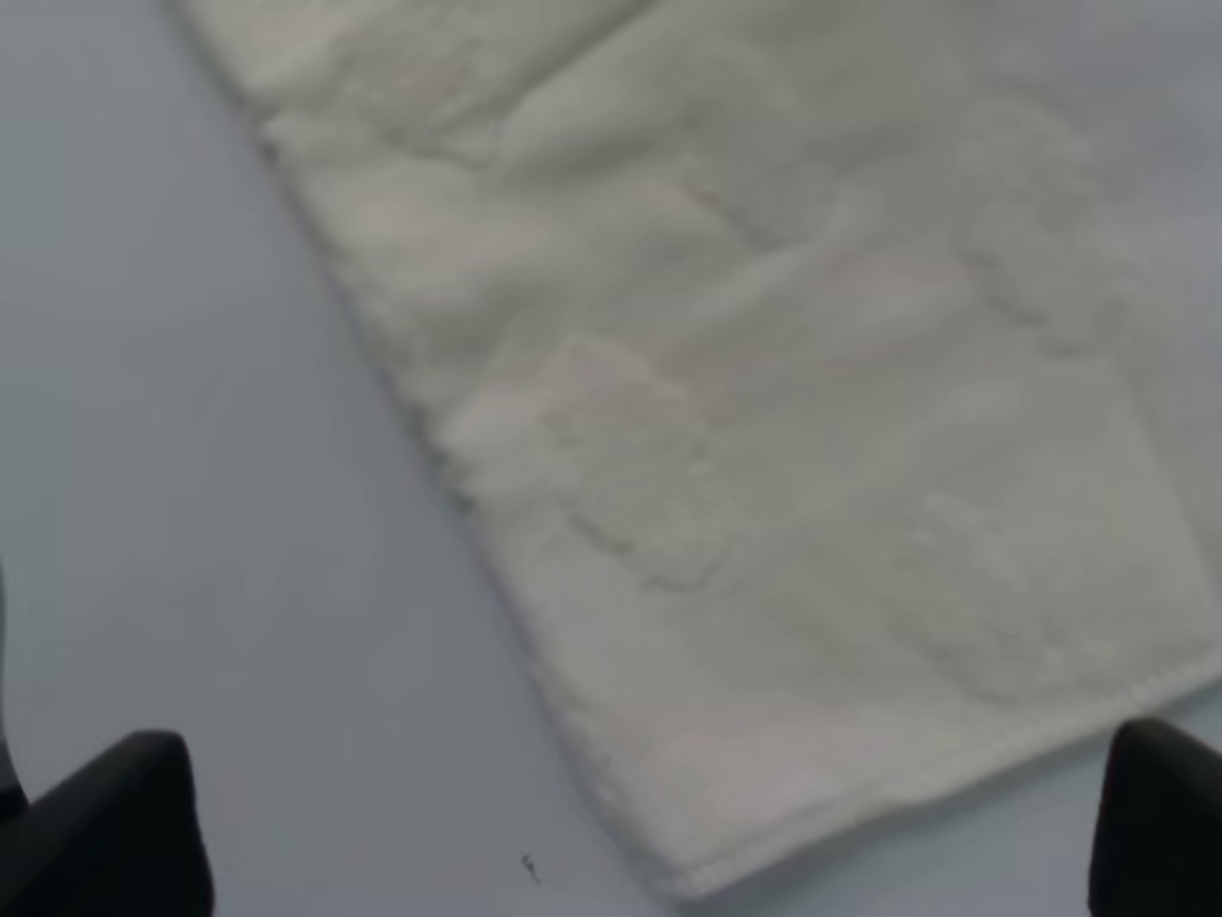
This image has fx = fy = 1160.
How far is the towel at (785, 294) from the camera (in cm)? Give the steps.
Physical size ~ 13.4 cm
Edges: (443, 472), (1085, 140)
Size in the image = sqrt((1085 - 443)**2 + (472 - 140)**2) = 723 px
Depth = focal length * physical size / size in the image = 1160 * 13.4 / 723 = 21.5 cm
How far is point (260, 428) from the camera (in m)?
0.241
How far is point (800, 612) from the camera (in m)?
0.224
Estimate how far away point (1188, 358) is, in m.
0.206
